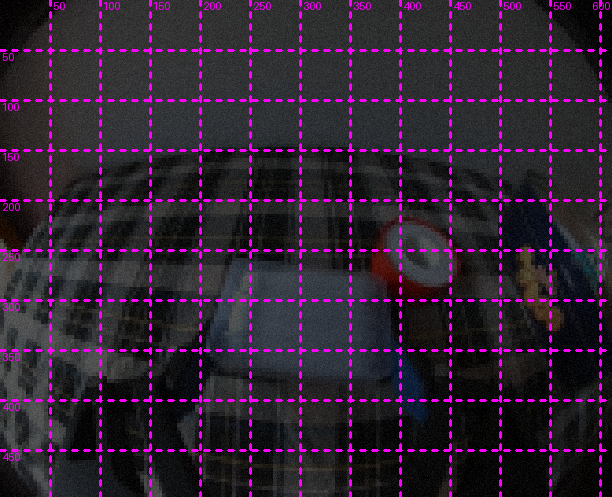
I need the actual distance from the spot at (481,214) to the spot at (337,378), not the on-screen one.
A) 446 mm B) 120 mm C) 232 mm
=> C
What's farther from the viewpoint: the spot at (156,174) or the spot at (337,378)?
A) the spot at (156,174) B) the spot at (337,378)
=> A
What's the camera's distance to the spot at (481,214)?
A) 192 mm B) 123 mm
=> A
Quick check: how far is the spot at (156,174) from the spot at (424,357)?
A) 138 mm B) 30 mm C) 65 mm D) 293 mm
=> D
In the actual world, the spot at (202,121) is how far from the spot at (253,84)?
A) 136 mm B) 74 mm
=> B
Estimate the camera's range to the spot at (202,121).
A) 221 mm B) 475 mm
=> A
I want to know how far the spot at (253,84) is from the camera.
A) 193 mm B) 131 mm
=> A
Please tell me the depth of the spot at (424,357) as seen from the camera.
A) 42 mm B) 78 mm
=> B
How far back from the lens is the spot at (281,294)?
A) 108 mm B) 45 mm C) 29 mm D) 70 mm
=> A
